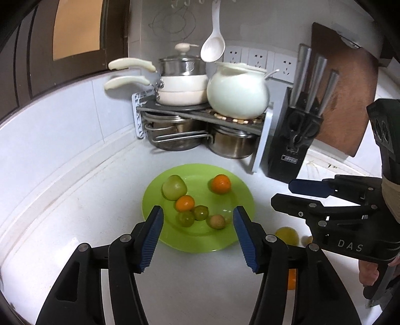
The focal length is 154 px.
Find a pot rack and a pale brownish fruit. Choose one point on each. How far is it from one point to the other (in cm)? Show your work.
Pot rack: pixel (200, 112), depth ~ 37.3 cm
Pale brownish fruit: pixel (216, 221), depth ~ 25.0 cm
Gap in the image plane ~ 23.5 cm
Depth gap = 37.3 - 25.0 = 12.3 cm
Total distance = sqrt(gap in the image plane**2 + depth gap**2) = sqrt(23.5**2 + 12.3**2) = 26.5 cm
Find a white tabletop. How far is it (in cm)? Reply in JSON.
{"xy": [74, 200], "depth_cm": 28.5}
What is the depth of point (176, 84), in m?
0.359
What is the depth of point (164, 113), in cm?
38.9
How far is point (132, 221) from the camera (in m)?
0.266
